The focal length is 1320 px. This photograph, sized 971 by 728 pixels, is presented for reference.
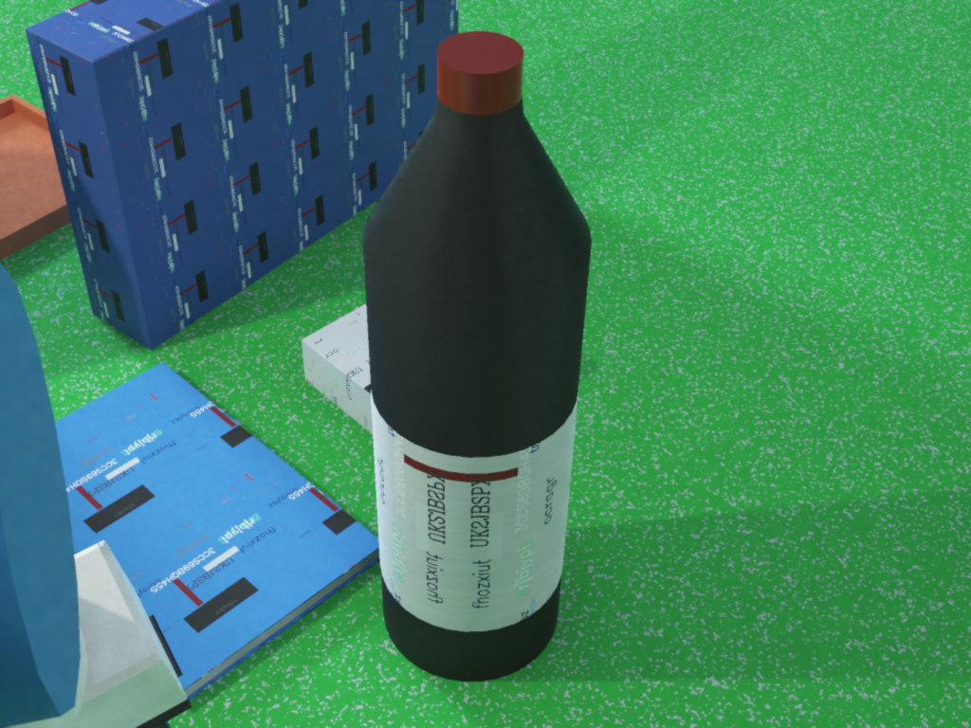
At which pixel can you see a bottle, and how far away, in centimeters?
(474,373), 49.5 centimeters

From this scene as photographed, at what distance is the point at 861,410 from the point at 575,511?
19.1 centimetres

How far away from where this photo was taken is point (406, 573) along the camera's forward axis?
0.593 meters

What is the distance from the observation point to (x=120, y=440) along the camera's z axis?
0.729 metres

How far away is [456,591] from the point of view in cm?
58.4

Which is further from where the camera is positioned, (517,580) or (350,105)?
(350,105)

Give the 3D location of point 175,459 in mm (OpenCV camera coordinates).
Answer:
(-169, 52, 719)

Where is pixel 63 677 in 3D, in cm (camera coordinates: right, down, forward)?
(-8.5, 6.3, 26.4)

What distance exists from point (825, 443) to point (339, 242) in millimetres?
345

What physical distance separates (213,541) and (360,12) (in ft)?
1.137

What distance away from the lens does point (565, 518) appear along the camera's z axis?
1.966ft

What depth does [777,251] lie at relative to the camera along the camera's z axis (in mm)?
887

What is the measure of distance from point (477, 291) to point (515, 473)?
0.097 metres

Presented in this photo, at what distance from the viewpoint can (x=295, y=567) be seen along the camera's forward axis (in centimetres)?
66.5

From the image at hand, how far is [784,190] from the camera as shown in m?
0.941

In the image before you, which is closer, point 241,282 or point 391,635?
point 391,635

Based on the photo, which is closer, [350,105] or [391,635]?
[391,635]

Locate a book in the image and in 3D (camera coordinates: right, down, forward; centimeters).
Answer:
(204, 521), at (-14.7, 8.2, 68.7)

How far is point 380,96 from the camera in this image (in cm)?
87.2
